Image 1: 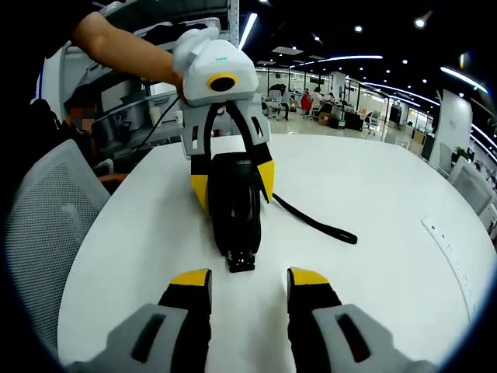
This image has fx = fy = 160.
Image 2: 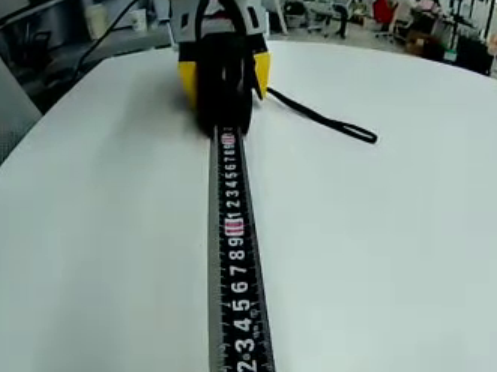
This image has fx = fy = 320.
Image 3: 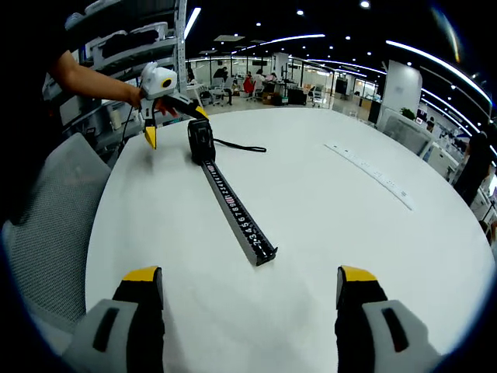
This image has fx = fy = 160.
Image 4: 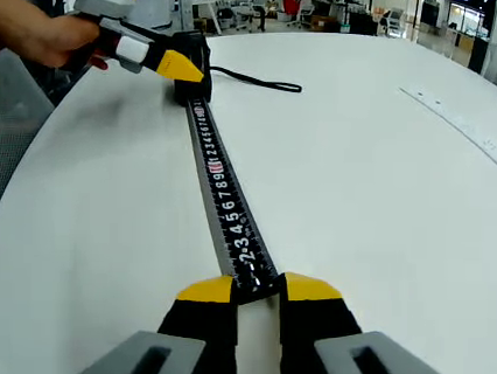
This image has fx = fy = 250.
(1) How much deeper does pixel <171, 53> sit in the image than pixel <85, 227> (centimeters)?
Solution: 5.7 cm
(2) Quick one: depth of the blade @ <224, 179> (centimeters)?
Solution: 17.9 cm
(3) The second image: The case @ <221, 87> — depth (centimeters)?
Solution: 25.5 cm
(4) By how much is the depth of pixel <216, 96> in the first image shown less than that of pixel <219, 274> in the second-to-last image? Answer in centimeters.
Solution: 2.5 cm
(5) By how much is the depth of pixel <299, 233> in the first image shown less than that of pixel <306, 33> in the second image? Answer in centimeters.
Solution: 387.4 cm
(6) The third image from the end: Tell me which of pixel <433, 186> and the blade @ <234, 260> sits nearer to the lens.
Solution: The blade @ <234, 260>
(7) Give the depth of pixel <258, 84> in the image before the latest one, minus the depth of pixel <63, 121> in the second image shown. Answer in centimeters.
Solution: 404.2 cm
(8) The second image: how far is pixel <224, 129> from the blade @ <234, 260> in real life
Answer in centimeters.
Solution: 13.4 cm
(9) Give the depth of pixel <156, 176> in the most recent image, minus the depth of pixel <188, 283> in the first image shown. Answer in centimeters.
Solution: 11.7 cm
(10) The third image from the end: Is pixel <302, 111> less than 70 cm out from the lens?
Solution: Yes
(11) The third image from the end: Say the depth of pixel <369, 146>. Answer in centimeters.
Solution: 27.6 cm
